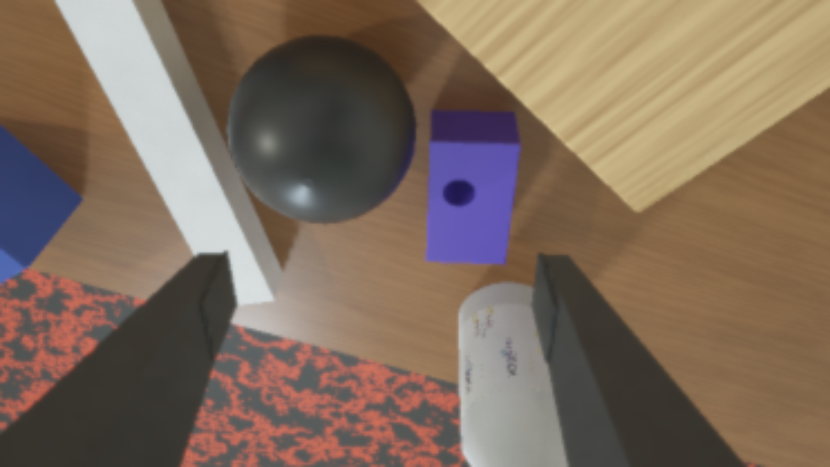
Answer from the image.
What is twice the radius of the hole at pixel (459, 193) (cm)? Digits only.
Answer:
1.3
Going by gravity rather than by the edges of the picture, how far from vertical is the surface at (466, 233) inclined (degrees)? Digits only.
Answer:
90
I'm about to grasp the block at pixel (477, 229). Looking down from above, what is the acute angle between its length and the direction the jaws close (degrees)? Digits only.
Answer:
89
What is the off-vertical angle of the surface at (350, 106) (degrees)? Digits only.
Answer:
41
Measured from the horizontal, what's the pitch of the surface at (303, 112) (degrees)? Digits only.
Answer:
38
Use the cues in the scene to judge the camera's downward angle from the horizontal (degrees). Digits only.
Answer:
52
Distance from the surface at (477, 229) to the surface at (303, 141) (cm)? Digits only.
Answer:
9.5
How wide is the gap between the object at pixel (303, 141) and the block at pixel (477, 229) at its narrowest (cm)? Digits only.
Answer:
0.7
